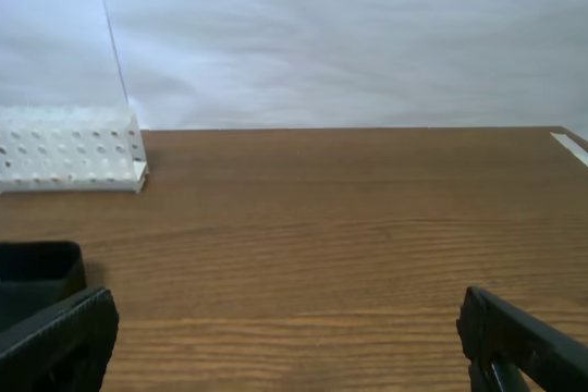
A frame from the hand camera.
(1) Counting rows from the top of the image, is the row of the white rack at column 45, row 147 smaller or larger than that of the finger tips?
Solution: Smaller.
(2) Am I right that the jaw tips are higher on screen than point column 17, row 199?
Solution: No.
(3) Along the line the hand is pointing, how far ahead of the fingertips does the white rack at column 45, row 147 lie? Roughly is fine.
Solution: Around 290 mm.
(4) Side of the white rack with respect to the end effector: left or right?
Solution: Left.
